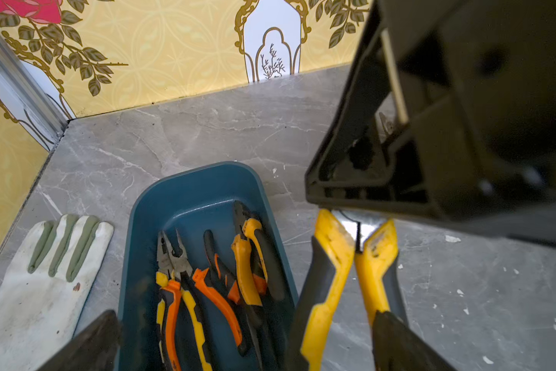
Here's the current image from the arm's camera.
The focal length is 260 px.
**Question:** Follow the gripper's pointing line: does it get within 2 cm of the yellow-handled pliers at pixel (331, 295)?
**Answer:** no

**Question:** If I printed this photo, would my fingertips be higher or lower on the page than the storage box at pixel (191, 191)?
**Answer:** lower

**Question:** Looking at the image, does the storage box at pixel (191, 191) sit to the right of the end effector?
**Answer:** no

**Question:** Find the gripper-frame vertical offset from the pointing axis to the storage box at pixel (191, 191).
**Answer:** down: 8.8 cm

